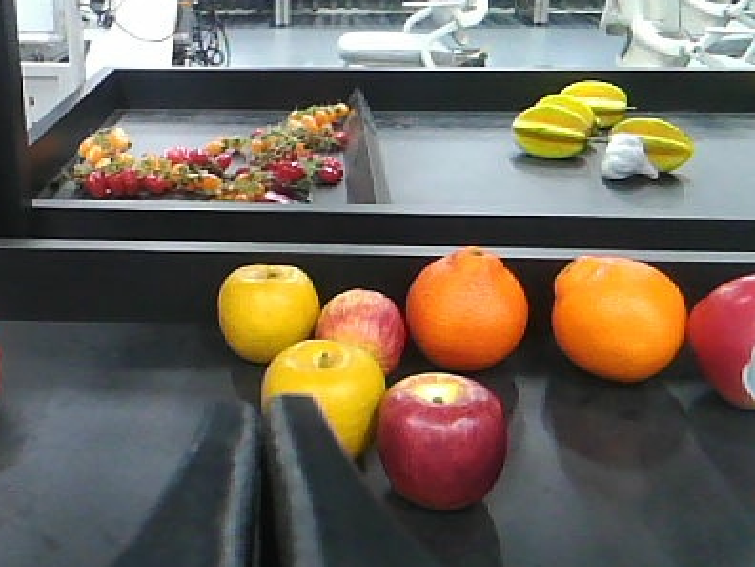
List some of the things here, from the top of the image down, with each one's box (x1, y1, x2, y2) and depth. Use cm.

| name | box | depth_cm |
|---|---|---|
| orange fruit | [404, 246, 528, 372] | 71.8 |
| orange fruit | [553, 256, 688, 382] | 69.8 |
| yellow lemon | [217, 263, 320, 363] | 73.5 |
| red apple | [315, 288, 408, 374] | 71.4 |
| yellow apple | [261, 340, 387, 458] | 61.3 |
| red apple | [378, 372, 507, 510] | 56.0 |

